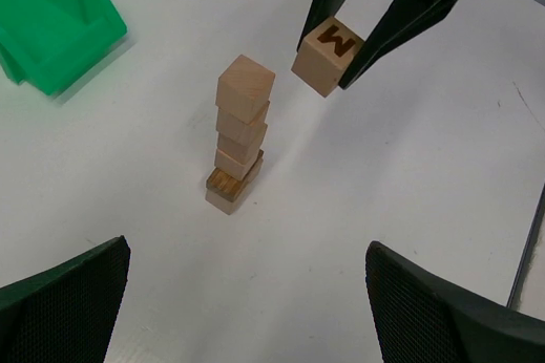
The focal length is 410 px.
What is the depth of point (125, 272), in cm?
14.9
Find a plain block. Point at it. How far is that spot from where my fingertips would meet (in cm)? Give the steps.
Where the fingertips would meet: pixel (244, 247), depth: about 14.9 cm
Plain block: pixel (243, 132), depth: about 31.4 cm
Ahead = object depth - fingertip depth = 31.4 - 14.9 = 16.5 cm
Right of the fingertips: about -0.8 cm
Down from the fingertips: about -6.8 cm
Total distance = sqrt(ahead^2 + right^2 + down^2) = sqrt(16.5^2 + (-0.8)^2 + (-6.8)^2) = 17.9 cm
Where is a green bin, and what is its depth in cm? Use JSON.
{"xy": [21, 1], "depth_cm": 47.7}
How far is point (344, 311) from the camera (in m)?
0.40
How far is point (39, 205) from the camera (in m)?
0.39
